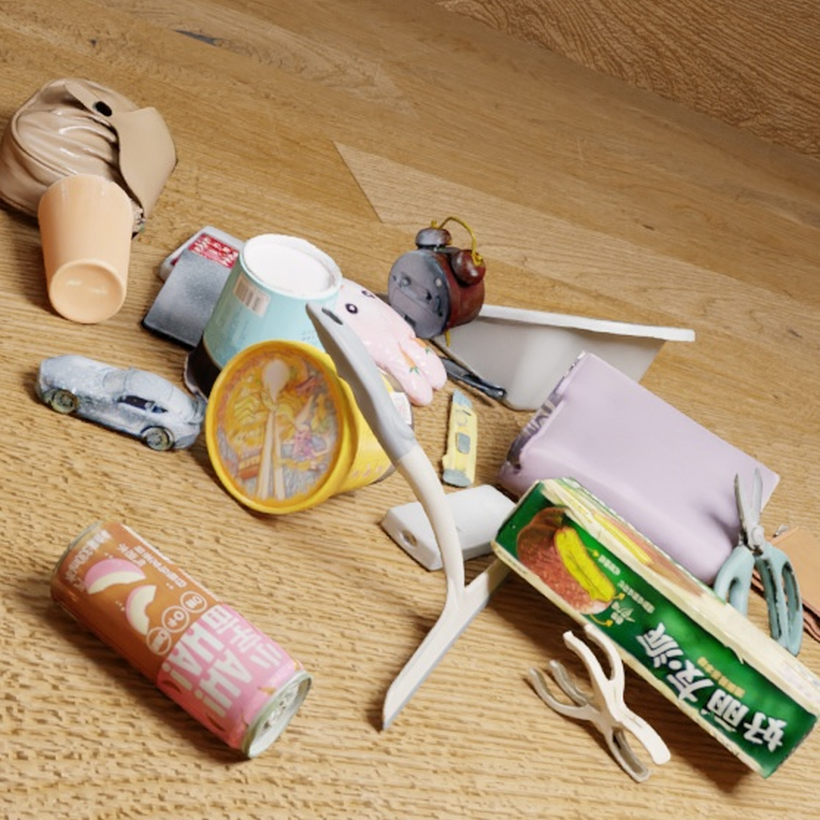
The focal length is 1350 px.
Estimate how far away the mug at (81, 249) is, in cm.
107.7
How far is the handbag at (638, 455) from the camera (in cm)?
111.3
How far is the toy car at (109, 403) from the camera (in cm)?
94.6
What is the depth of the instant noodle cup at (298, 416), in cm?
95.5
